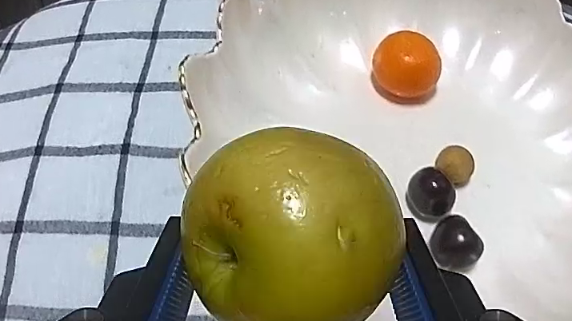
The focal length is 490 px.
[request] how wide the orange located at (405, 61) is?
(a) 312 millimeters
(b) 85 millimeters
(c) 44 millimeters
(d) 163 millimeters
[reply] c
[request] which of the green apple located at (294, 240) and the white scalloped bowl located at (569, 197) does the camera see from farther away
(a) the green apple
(b) the white scalloped bowl
[reply] b
